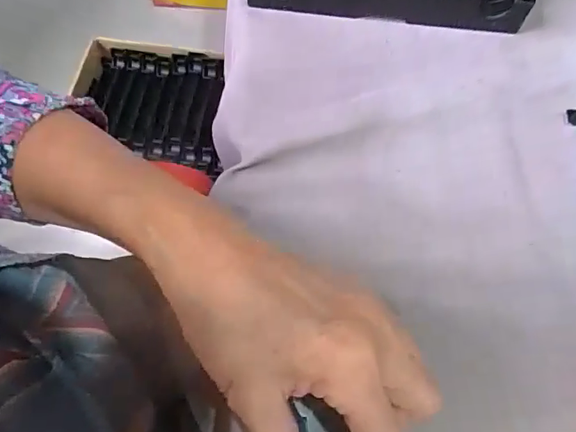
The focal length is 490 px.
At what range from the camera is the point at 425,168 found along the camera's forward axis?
306 mm

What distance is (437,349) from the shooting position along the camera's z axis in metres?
0.264

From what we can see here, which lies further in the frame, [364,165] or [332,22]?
[332,22]

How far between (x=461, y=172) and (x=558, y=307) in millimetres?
92

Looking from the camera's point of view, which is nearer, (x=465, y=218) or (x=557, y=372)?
(x=557, y=372)

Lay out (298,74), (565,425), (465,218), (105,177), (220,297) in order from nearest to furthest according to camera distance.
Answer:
(220,297), (105,177), (565,425), (465,218), (298,74)

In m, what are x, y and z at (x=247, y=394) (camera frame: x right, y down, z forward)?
(-0.017, 0.073, 0.207)

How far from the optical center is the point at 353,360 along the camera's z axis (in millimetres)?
192

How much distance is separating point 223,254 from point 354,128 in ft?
0.466

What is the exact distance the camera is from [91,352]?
0.294 m

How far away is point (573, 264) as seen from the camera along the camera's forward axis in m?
0.289

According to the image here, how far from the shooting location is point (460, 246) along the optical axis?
29.2cm

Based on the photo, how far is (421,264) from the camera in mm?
284

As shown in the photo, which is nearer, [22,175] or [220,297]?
[220,297]

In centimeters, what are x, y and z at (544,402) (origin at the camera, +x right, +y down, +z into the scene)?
(13.0, 9.4, 25.8)

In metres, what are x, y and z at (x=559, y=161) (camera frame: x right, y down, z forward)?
(0.170, -0.035, 0.313)

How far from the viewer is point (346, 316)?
0.201m

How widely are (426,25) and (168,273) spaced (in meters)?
0.265

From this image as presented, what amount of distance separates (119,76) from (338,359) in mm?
722

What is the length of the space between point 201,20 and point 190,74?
41.6 centimetres

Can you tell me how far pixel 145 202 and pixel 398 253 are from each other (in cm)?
14.6

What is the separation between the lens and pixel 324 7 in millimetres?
355

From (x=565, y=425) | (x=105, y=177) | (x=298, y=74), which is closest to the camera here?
(x=105, y=177)
